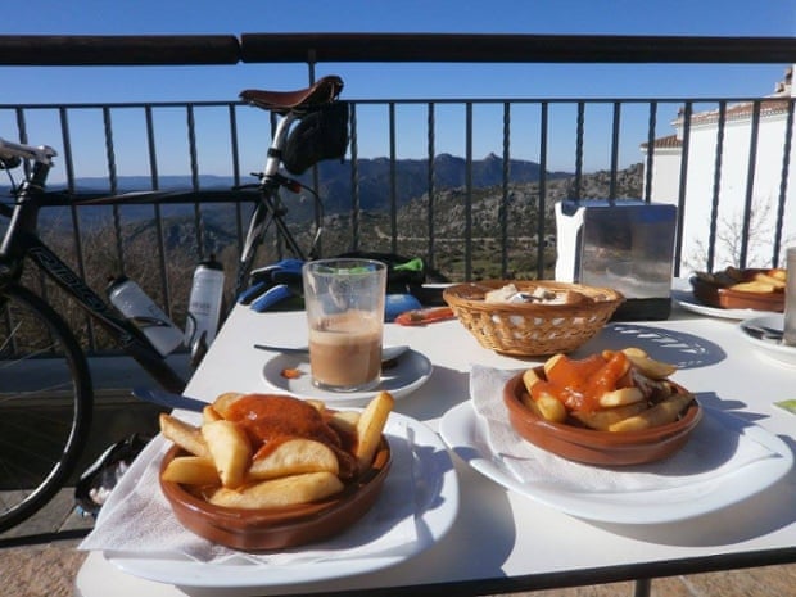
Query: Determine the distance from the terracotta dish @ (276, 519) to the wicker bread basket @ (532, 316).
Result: Best guess: 41.8 centimeters.
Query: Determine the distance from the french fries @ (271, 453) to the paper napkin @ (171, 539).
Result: Best guess: 7.7 centimeters.
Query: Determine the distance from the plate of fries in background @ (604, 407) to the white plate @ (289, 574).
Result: Best guess: 25.4 centimeters.
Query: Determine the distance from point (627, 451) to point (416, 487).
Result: Best guess: 14.8 centimeters.
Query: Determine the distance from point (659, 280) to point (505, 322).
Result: Best guess: 30.5 centimeters.
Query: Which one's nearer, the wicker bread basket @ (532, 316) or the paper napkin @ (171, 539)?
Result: Pretty sure it's the paper napkin.
